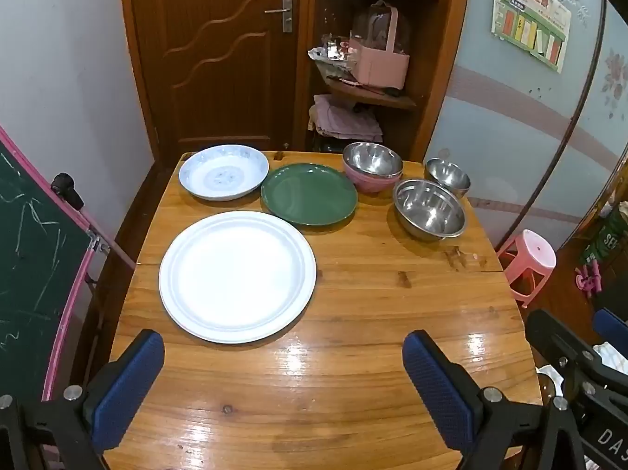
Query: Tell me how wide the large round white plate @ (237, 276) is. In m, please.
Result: 0.231 m.
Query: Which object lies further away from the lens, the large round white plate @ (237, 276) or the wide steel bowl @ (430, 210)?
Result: The wide steel bowl.
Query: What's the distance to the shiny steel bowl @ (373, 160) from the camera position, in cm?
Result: 54.5 cm.
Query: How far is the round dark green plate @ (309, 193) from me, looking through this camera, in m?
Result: 0.529 m.
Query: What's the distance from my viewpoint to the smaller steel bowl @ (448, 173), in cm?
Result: 54.1 cm.
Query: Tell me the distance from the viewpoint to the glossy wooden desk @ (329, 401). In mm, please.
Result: 312 mm.
